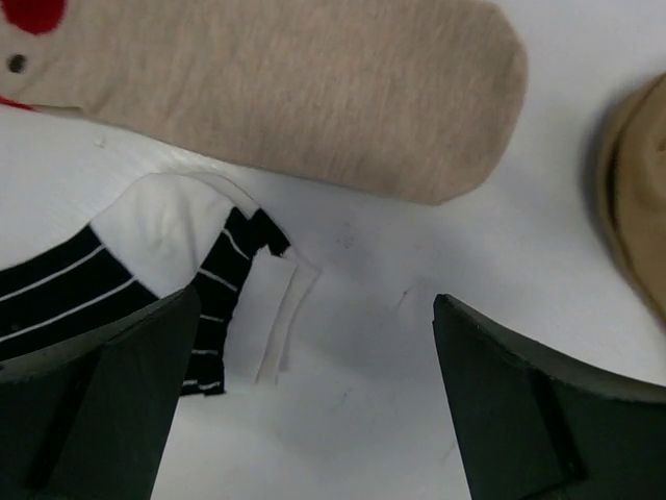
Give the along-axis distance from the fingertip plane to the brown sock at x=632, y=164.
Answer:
5.0 centimetres or so.
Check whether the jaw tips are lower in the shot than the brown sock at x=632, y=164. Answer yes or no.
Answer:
Yes.
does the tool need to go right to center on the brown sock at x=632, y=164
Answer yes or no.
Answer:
Yes.
